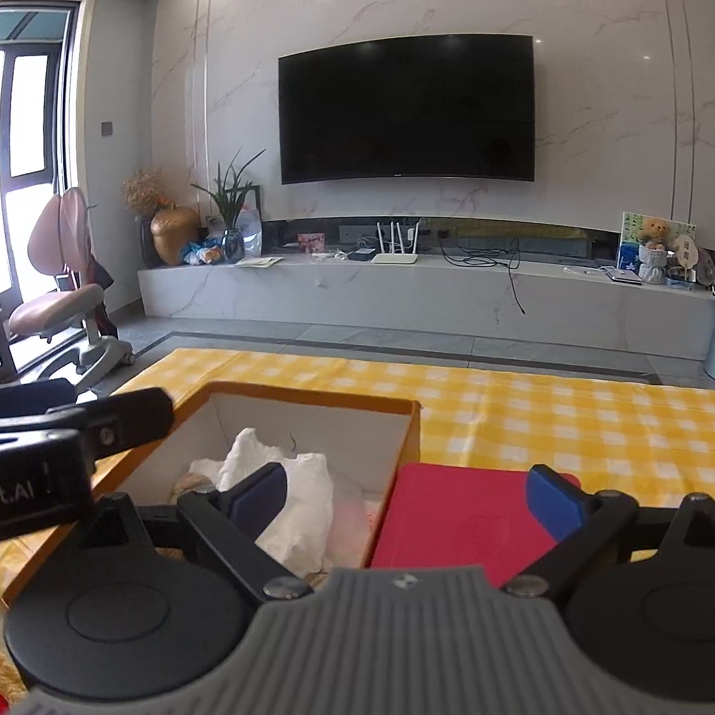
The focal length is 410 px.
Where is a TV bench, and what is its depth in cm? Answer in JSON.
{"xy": [414, 292], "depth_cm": 173.8}
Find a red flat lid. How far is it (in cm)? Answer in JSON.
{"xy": [458, 512], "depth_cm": 24.5}
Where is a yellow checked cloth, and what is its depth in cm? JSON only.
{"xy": [634, 429], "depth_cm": 49.5}
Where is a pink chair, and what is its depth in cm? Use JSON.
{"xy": [62, 297], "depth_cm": 118.5}
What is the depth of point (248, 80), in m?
1.66
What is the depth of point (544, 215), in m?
1.69
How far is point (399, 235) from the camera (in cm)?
185.4
